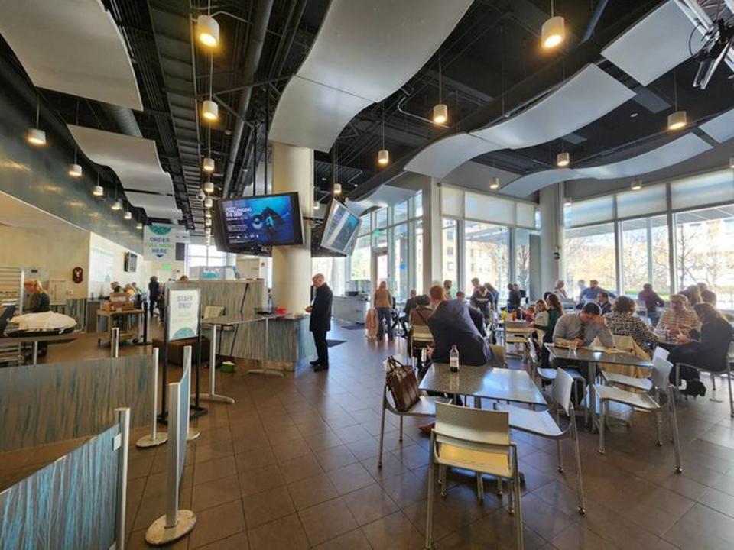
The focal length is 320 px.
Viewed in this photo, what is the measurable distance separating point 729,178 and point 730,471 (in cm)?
814

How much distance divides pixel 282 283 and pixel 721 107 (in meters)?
8.66

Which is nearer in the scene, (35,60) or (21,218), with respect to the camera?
(35,60)

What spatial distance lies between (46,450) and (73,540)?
274cm

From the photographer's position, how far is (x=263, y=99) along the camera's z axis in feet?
19.6

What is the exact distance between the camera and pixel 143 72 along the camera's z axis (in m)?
5.00

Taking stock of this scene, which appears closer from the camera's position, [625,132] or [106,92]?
[106,92]

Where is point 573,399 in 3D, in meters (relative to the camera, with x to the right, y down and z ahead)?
(2.45, 1.47, 3.74)

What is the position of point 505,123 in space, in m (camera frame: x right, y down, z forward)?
(2.34, -2.56, 5.32)

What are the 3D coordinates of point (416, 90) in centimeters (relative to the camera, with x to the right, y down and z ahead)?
(97, -365, 622)

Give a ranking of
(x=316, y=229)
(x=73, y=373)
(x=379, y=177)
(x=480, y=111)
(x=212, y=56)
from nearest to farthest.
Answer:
(x=73, y=373) < (x=212, y=56) < (x=480, y=111) < (x=316, y=229) < (x=379, y=177)

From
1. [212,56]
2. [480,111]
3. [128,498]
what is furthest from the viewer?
[480,111]

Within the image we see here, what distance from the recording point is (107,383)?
9.43ft

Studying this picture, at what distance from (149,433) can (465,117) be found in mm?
7554

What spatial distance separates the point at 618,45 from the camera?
3.65 meters

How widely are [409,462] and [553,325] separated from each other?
312 centimetres

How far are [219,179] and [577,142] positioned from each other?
36.4ft

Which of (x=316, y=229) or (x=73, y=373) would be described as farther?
(x=316, y=229)

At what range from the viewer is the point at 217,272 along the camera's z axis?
10281 millimetres

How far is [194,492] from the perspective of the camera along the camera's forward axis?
2299 mm

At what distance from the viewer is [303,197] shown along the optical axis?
594 cm

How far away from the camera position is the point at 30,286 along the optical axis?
659cm

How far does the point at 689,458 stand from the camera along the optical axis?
2.74 metres
